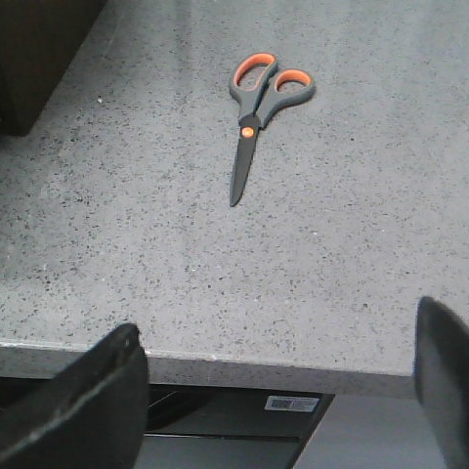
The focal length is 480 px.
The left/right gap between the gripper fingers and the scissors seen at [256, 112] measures 2.2 centimetres left.
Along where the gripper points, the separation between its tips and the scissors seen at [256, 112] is 33.3 centimetres.
